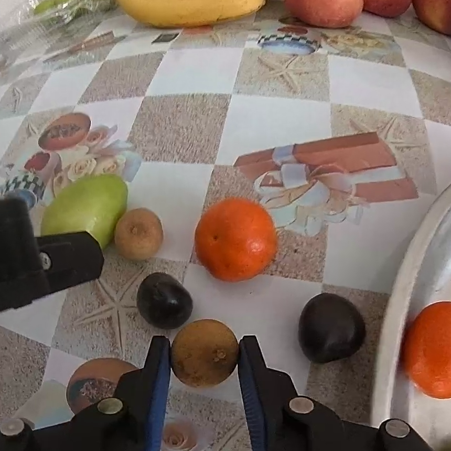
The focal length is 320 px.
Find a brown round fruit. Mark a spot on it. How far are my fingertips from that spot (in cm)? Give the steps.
Where the fingertips would meet: pixel (202, 351), depth ≈ 12.9 cm
Brown round fruit: pixel (206, 348), depth ≈ 11.9 cm
Forward = object depth - fingertip depth = 11.9 - 12.9 = -1.0 cm
Right of the fingertips ≈ 0.1 cm
Down from the fingertips ≈ -0.4 cm
Distance = √(forward² + right² + down²) = √((-1.0)² + 0.1² + (-0.4)²) = 1.1 cm
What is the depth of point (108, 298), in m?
0.165
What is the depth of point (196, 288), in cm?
15.7
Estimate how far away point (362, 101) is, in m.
0.175
